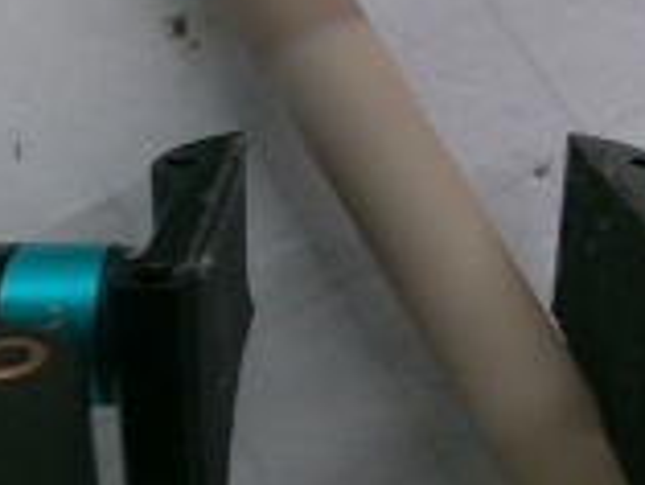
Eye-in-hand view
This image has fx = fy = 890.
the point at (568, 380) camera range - 8.9 cm
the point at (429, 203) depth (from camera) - 9.1 cm
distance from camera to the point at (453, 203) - 9.1 cm
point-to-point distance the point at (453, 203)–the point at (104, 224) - 4.8 cm
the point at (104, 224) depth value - 11.5 cm
